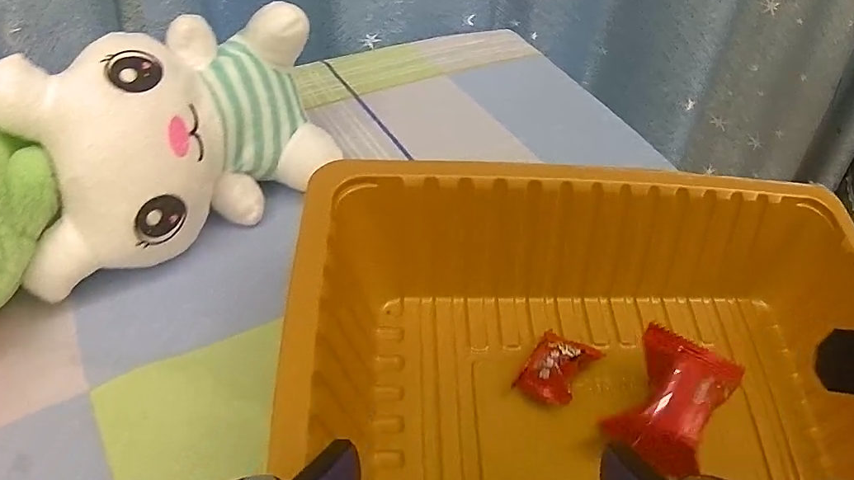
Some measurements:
Sweeping your eyes across this photo in one direction, from which side, right or left, should you start so that the small red candy near <554, 365> is seen before the white plush bunny?
right

If a banner gradually covered the image from the top down, which of the white plush bunny or the larger red snack packet near <676, 412> would be hidden first?
the white plush bunny

To check whether a tray fits between them, you run a ruler from the larger red snack packet near <676, 412> toward the white plush bunny. Which way in the picture does it point, right or left?
left

Suppose the larger red snack packet near <676, 412> moved straight down the image without any sideways drift. Would it end up in the right half of the frame?
yes

